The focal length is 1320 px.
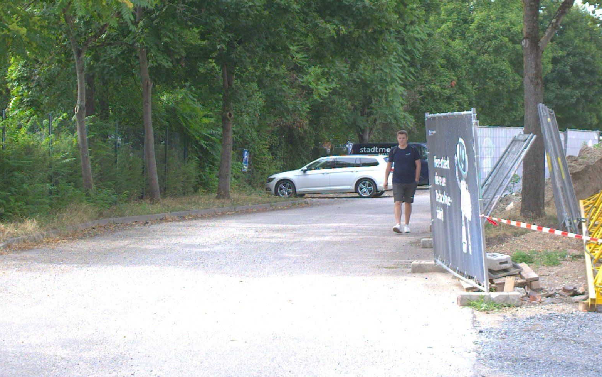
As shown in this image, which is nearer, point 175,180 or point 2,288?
point 2,288

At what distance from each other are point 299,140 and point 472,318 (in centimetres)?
4087

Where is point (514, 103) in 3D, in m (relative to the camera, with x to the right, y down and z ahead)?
(11.52, -4.56, 71.56)

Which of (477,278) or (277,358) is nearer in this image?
(277,358)

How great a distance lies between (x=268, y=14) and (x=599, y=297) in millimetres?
22648

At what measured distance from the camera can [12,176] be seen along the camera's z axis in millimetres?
23033

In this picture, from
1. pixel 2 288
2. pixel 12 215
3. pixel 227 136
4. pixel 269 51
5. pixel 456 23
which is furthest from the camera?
pixel 456 23

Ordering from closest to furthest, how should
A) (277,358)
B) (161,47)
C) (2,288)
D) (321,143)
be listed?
(277,358), (2,288), (161,47), (321,143)

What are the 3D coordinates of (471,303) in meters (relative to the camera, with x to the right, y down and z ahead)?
(1.72, 1.15, 13.31)

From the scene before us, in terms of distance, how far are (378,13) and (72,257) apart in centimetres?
1620

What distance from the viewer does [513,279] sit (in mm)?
14605

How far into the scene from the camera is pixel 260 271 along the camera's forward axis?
17322 mm

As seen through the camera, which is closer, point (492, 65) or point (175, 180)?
point (175, 180)

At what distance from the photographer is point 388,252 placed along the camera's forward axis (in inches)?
772

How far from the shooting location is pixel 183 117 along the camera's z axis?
134ft

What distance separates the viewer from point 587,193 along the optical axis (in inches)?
897

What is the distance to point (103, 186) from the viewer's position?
2661 cm

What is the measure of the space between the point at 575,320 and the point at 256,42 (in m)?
22.9

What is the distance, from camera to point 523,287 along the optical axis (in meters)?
14.1

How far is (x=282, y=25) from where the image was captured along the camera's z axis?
114 feet

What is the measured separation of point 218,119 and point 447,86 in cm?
2782

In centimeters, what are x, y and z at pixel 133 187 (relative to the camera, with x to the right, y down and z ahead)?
(-395, -2, 3119)

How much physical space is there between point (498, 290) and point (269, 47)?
63.8 ft
